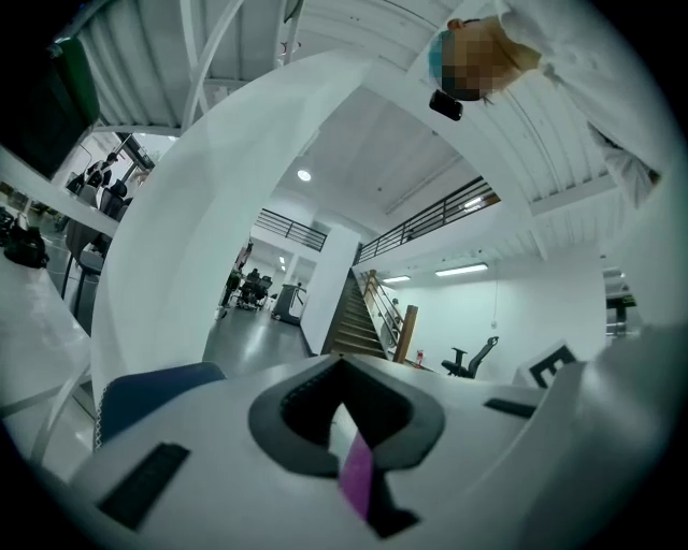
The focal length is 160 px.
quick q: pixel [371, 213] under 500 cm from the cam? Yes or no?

No.

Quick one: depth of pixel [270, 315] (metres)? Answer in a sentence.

From the viewpoint of this photo, pixel [270, 315] is 3.978 m away.

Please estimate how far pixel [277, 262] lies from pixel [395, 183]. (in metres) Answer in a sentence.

The real-world distance between pixel [277, 262] and pixel [395, 183] is approximately 4.754 m.

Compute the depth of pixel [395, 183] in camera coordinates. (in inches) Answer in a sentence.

Seen from the camera, pixel [395, 183] lies at a depth of 189.3 in.

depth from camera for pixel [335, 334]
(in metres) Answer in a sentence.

The estimated depth of pixel [335, 334] from the camera is 2.145 m.

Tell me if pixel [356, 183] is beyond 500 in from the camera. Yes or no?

No.

